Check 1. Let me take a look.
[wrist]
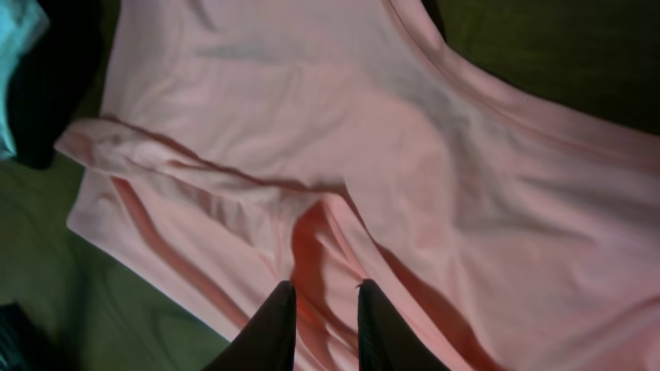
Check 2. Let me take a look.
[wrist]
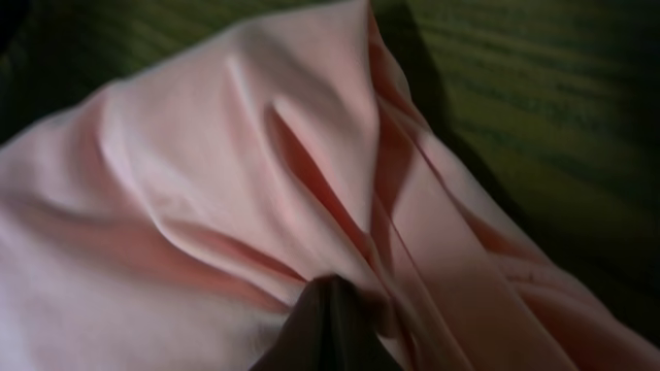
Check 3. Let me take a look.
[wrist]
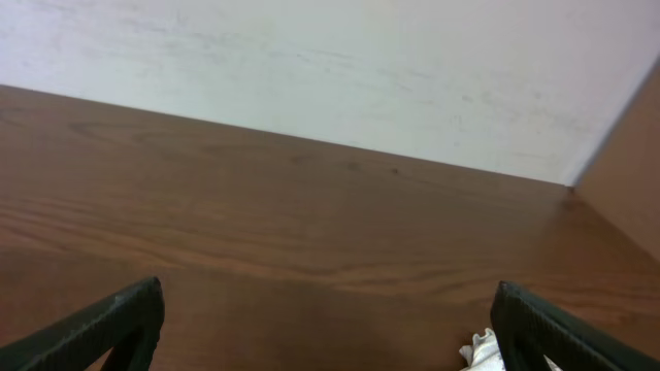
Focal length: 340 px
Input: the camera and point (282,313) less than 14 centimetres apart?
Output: no
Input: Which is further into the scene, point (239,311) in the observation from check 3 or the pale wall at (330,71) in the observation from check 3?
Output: the pale wall at (330,71) in the observation from check 3
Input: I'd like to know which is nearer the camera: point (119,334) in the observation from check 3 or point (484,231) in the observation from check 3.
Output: Point (119,334) in the observation from check 3 is the nearer one.
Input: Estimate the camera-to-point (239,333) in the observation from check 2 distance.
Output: 10.8 centimetres, roughly.
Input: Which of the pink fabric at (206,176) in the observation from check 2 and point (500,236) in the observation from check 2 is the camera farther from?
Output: The pink fabric at (206,176) in the observation from check 2.
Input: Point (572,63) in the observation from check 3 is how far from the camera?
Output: It's roughly 55.2 centimetres from the lens.
